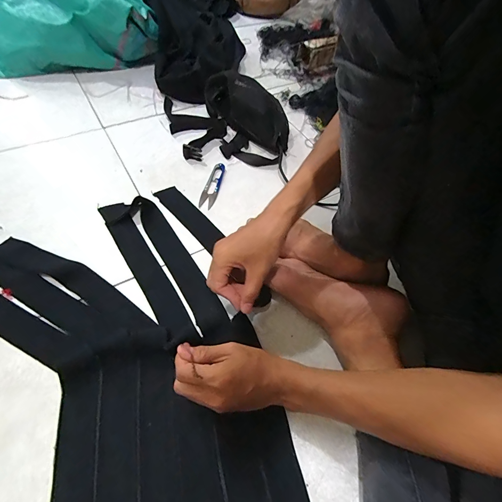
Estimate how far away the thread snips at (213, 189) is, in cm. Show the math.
Edges: (220, 163), (200, 207)
Physical size ≈ 9.5 cm
Size in pixels = sqrt((220 - 200)^2 + (207 - 163)^2) = 48 px
Focal length ≈ 310 px
Depth = focal length * physical size / size in pixels = 310 * 9.5 / 48 = 61.4 cm
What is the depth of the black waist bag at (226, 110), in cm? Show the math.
Edges: (167, 118), (287, 118)
Physical size ≈ 25.8 cm
Size in pixels = 287 - 167 = 120 px
Depth = focal length * physical size / size in pixels = 310 * 25.8 / 120 = 66.7 cm
